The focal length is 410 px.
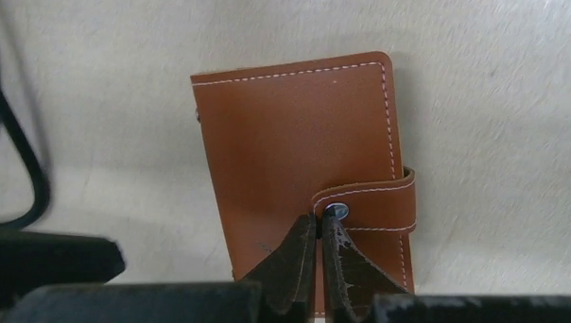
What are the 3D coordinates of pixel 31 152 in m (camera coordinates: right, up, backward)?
(-0.121, 0.004, -0.208)

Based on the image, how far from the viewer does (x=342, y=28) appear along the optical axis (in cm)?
14.7

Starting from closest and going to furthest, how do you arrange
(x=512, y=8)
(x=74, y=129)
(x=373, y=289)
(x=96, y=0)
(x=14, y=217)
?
(x=373, y=289), (x=512, y=8), (x=96, y=0), (x=74, y=129), (x=14, y=217)

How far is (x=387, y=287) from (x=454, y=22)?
0.096m

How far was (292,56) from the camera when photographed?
0.514 ft

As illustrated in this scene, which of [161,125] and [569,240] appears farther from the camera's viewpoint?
[161,125]

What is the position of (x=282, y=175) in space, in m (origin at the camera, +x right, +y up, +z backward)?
(-0.001, -0.005, -0.156)

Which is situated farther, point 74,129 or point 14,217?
point 14,217

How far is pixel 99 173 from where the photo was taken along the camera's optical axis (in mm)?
207

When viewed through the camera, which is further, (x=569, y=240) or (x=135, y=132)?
(x=135, y=132)

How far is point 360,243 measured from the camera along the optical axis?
152mm

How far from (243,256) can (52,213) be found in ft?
0.384

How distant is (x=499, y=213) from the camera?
0.492 ft

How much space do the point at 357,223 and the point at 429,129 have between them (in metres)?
0.044

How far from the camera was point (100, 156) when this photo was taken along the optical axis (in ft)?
0.668

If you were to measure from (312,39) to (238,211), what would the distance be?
73mm

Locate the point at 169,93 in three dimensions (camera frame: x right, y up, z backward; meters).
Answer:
(-0.049, 0.029, -0.180)

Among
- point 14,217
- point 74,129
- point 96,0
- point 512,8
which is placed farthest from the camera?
point 14,217

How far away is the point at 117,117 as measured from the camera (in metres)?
0.193

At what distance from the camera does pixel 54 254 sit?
138 mm

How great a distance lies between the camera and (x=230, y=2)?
0.517ft

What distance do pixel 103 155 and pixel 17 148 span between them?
0.132ft

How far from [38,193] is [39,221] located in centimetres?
2.4
